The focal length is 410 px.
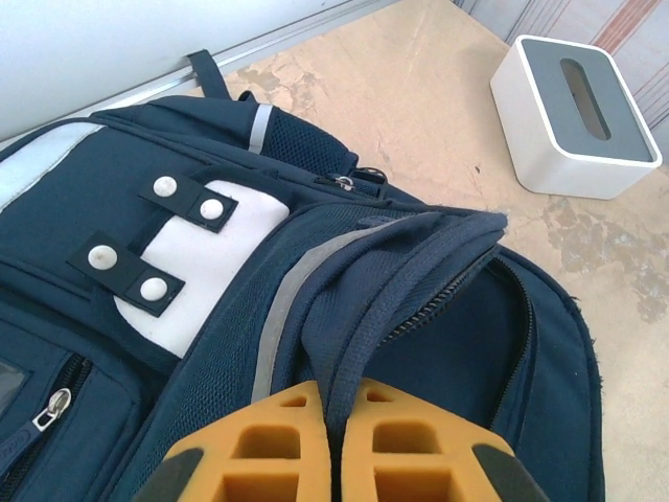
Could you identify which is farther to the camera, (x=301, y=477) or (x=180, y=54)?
(x=180, y=54)

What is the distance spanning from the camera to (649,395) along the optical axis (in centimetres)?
34.6

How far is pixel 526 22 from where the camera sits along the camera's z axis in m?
0.570

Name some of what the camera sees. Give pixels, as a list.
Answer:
- open zipper (427, 312)

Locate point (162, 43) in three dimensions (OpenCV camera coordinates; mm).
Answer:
(-177, -216, 425)

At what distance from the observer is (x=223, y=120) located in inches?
12.30

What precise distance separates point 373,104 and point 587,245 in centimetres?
26.8

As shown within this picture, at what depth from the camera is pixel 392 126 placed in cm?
44.0

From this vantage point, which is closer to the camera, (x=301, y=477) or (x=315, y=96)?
(x=301, y=477)

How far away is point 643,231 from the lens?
43.5 centimetres

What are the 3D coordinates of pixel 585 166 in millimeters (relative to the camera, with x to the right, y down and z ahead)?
(247, -79, 390)

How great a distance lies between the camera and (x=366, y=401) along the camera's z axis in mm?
78

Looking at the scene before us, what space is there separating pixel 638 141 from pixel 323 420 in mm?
479

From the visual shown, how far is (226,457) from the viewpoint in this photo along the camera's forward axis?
0.061 metres

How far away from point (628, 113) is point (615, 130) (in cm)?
3.9

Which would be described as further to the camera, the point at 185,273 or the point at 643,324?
the point at 643,324

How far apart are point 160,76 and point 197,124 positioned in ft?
0.630

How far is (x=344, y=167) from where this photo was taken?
1.031 feet
